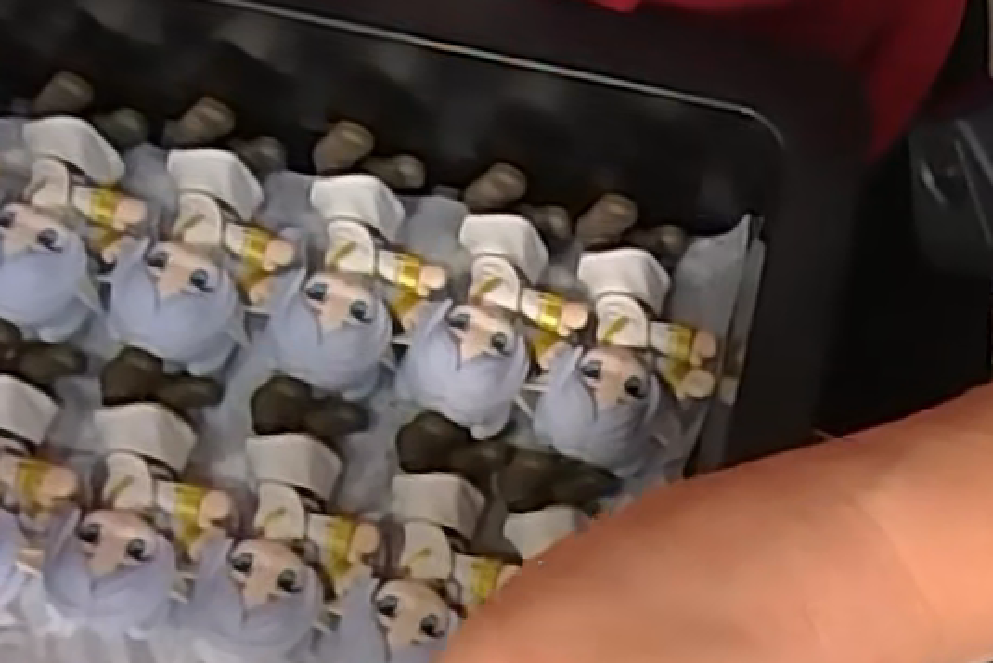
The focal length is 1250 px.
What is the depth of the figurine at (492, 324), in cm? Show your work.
Opposite edges: (533, 223), (447, 419)
True size ≈ 5.0 cm
Apparent size = √((533 − 447)² + (419 − 223)²) = 214 px
Distance = focal length × true size ÷ apparent size = 1250 × 5.0 ÷ 214 = 29.2 cm
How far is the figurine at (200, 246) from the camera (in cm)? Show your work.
Opposite edges: (221, 146), (119, 363)
True size ≈ 5.7 cm
Apparent size = √((221 − 119)² + (363 − 146)²) = 240 px
Distance = focal length × true size ÷ apparent size = 1250 × 5.7 ÷ 240 = 29.7 cm
